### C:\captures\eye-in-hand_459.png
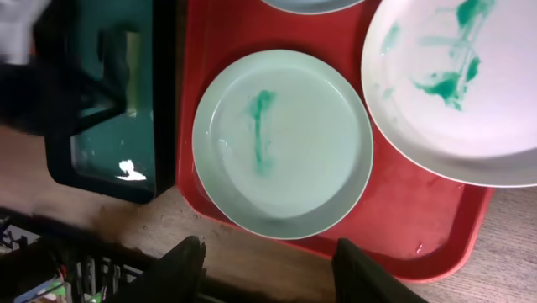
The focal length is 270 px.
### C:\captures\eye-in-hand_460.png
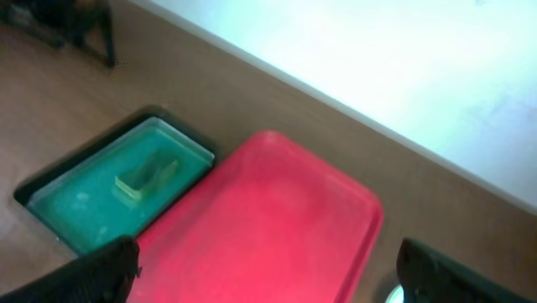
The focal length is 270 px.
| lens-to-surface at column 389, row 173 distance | 24.3 inches |
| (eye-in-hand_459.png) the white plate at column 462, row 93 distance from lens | 8.9 inches |
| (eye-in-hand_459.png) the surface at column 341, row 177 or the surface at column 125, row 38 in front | the surface at column 341, row 177 |
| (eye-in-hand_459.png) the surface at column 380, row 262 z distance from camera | 10.4 inches |
